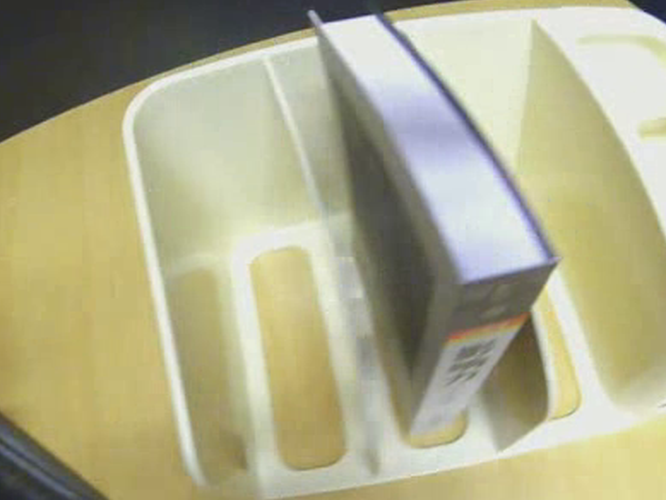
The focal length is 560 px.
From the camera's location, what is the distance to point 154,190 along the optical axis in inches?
11.14

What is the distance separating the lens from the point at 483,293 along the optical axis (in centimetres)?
14.7

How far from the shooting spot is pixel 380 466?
1.067 feet

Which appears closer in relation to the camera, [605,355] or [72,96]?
[605,355]

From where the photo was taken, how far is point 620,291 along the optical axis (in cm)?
28.9

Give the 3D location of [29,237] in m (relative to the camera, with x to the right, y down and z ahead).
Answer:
(-0.300, -0.025, 0.497)

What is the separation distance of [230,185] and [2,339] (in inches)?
11.04

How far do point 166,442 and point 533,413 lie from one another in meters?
0.259

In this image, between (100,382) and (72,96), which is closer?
(100,382)

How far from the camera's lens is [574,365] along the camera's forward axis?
0.342 metres

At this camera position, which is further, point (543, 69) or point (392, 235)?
point (543, 69)

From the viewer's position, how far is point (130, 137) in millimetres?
273

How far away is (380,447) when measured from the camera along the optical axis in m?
0.333

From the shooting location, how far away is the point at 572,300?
36.3cm

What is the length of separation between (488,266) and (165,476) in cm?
31.4

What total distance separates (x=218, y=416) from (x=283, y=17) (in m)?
0.471

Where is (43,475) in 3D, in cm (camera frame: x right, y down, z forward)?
(-21.2, 18.9, 33.7)

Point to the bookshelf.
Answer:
(661, 182)
